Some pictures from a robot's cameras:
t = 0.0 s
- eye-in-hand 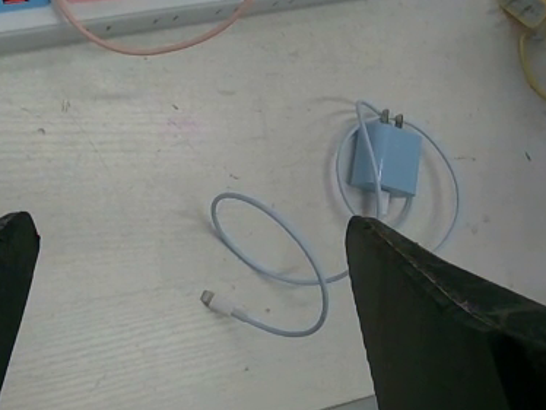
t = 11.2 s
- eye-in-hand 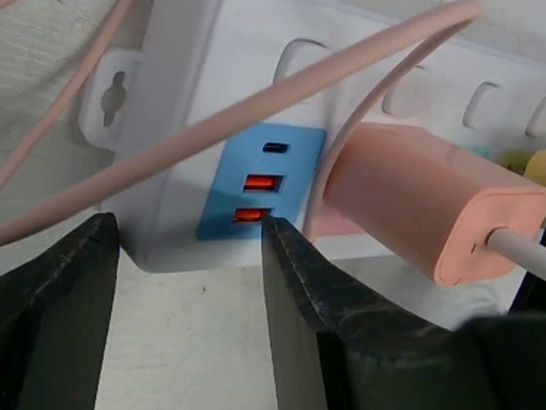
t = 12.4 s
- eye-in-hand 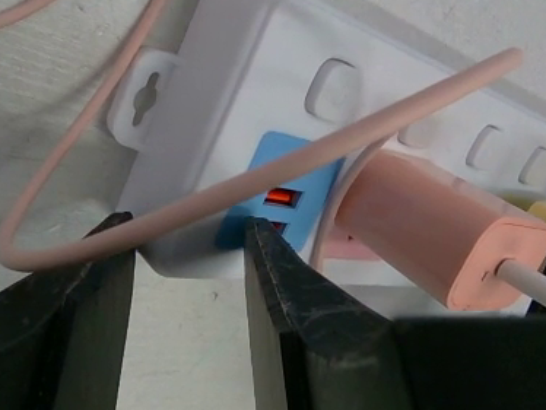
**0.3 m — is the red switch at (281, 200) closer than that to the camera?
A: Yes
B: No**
A

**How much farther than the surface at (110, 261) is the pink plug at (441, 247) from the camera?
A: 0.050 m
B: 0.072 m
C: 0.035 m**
C

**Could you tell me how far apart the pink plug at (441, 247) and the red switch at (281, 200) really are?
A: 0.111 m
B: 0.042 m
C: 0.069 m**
B

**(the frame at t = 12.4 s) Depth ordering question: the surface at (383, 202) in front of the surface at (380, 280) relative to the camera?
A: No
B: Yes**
B

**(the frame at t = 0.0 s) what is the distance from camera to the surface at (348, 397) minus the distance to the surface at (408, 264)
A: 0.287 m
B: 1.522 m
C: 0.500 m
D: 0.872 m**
A

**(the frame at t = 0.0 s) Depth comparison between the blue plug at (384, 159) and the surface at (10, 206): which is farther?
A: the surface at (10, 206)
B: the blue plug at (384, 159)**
B

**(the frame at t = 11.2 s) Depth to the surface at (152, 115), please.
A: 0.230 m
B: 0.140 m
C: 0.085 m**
B

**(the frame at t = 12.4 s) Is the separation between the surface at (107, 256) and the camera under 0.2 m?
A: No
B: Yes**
B

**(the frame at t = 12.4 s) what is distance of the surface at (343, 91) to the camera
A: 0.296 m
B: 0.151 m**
B

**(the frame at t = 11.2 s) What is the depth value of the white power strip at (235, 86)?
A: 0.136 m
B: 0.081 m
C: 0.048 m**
A

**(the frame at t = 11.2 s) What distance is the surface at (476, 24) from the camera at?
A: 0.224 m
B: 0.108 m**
A

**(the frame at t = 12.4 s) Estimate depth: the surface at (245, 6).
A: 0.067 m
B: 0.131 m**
B

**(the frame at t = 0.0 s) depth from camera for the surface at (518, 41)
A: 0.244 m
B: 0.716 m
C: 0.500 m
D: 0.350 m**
C

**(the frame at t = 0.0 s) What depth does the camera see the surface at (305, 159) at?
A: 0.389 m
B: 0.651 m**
A

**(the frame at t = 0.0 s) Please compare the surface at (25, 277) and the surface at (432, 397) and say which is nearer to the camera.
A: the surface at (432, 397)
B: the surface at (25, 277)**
A

